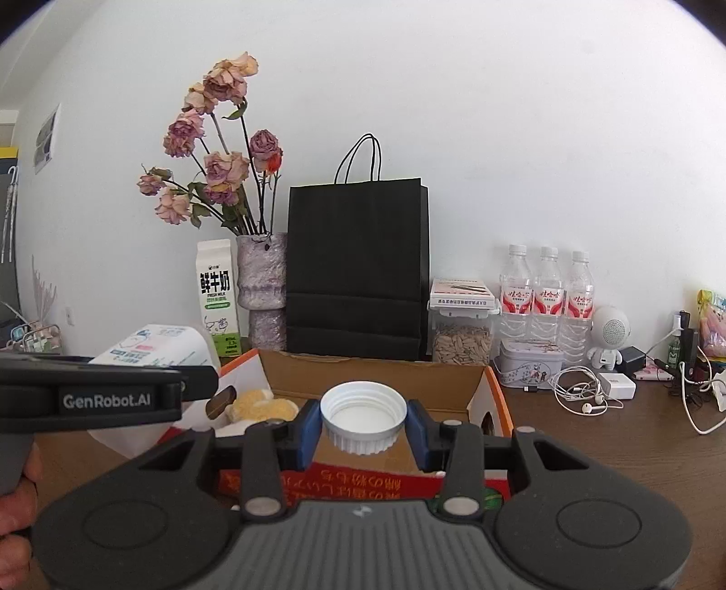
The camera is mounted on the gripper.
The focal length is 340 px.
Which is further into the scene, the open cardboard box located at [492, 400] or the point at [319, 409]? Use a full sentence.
Depth comparison of the open cardboard box located at [492, 400] and the point at [319, 409]: the farther is the open cardboard box located at [492, 400].
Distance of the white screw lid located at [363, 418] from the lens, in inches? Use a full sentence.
From the lens, the white screw lid located at [363, 418] is about 5.2 in away.
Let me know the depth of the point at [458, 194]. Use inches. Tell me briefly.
The point at [458, 194] sits 23.2 in from the camera.
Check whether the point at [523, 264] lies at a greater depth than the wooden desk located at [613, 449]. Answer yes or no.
yes
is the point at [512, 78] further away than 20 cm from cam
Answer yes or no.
yes
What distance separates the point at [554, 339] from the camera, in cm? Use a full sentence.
Seen from the camera, the point at [554, 339] lies at a depth of 54.7 cm.
